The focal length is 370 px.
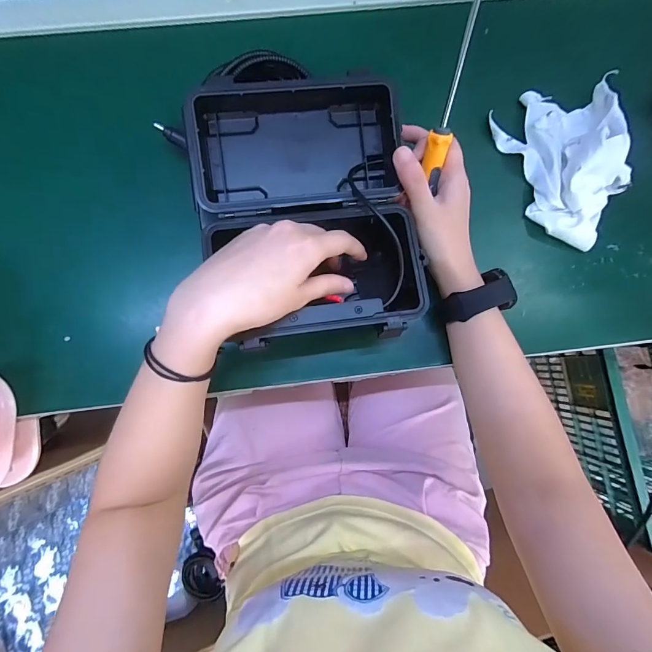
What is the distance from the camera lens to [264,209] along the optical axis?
304 millimetres

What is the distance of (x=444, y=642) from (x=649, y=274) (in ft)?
1.34

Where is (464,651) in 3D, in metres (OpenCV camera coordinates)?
(0.079, 0.185, 0.210)

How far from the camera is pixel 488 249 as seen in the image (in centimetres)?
43.4

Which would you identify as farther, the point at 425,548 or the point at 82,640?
the point at 425,548

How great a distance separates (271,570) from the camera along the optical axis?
396 millimetres

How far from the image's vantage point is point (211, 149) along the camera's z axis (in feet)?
1.07

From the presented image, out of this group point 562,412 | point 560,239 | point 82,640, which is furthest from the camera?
point 562,412

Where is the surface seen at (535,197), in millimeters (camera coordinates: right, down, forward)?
(221, -136, 391)

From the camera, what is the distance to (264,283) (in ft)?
0.82

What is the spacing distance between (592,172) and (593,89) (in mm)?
107

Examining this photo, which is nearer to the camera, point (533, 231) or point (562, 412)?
point (533, 231)

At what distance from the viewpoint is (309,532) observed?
1.326 ft

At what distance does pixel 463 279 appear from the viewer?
0.34m

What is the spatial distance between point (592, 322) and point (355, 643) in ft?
1.27

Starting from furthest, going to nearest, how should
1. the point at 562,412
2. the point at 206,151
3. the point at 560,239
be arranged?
1. the point at 562,412
2. the point at 560,239
3. the point at 206,151

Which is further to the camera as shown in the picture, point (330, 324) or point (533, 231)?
point (533, 231)

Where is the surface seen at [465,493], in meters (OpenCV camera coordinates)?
(0.180, 0.217, 0.480)

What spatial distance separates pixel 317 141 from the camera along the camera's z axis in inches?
13.31

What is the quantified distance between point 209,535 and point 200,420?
0.852 feet

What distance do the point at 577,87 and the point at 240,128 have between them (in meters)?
0.37

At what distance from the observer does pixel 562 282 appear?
0.40 meters

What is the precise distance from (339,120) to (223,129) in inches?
4.10
